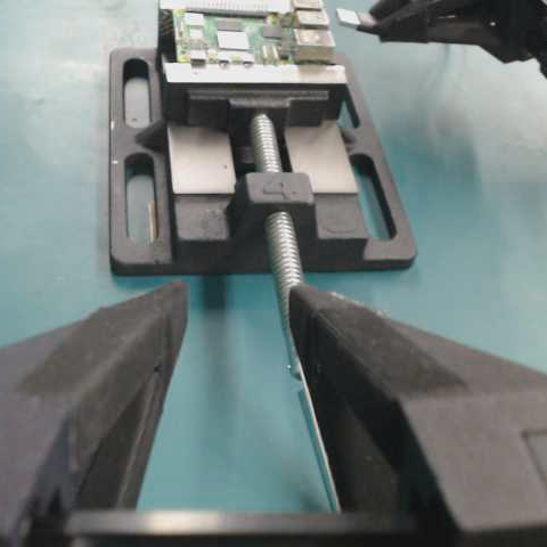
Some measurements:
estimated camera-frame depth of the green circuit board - 17.1 inches.
